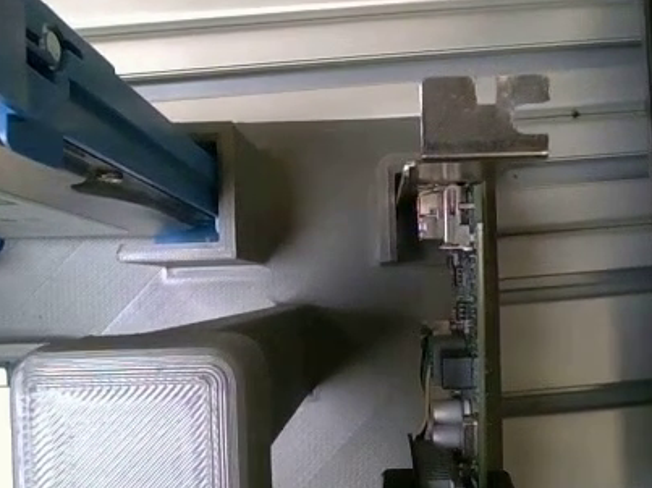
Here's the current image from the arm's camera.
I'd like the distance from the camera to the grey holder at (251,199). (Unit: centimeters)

approximately 19.7 cm

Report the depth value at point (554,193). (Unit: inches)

approximately 8.4 in

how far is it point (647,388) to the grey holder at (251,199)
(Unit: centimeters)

approximately 14.7 cm

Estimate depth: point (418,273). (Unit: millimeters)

approximately 213 mm

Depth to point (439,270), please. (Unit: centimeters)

approximately 21.3 cm

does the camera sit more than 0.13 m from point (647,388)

yep

